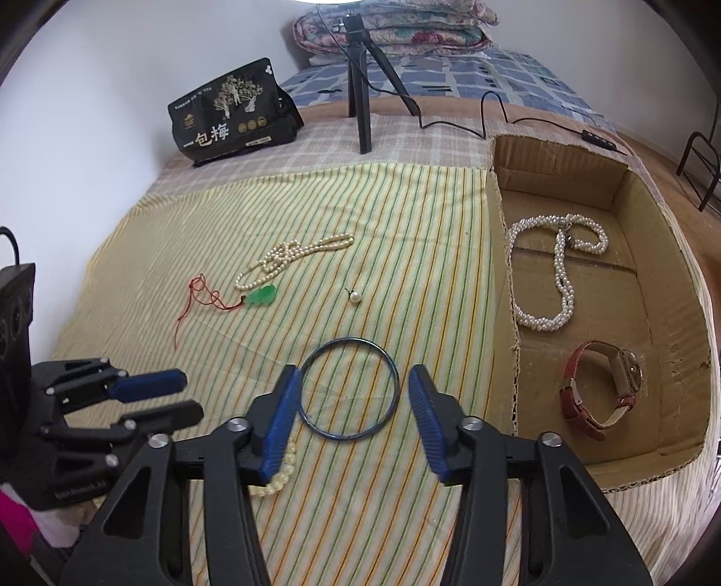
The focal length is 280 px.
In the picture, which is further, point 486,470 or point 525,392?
point 525,392

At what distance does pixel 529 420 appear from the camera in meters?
0.133

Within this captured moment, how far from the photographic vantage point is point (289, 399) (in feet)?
0.324

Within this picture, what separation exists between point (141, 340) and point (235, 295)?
137 millimetres

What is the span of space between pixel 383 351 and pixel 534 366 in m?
0.103

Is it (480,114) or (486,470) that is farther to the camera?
(480,114)

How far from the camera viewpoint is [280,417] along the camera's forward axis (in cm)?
8.6

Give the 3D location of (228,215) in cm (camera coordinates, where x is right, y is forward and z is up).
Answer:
(-15.5, 30.4, 10.3)

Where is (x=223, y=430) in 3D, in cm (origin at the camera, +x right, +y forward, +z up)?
(-4.0, 7.2, -4.0)

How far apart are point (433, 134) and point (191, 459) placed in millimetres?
401

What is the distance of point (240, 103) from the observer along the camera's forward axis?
0.336 meters

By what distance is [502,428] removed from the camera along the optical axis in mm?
101

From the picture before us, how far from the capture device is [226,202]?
32.4 cm

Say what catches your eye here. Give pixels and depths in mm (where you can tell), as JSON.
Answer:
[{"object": "single pearl", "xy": [354, 297], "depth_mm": 206}, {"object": "pearl necklace", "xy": [559, 270]}, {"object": "cream bead bracelet", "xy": [282, 475]}, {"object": "cardboard box", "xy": [500, 235], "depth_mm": 147}, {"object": "black snack bag", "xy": [232, 117], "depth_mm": 354}, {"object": "brown watch", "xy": [604, 390]}]

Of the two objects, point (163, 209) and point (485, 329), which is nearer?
point (485, 329)

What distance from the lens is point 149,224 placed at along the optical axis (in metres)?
0.356

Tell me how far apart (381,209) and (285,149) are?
0.227 m

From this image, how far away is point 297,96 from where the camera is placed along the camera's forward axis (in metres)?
0.580
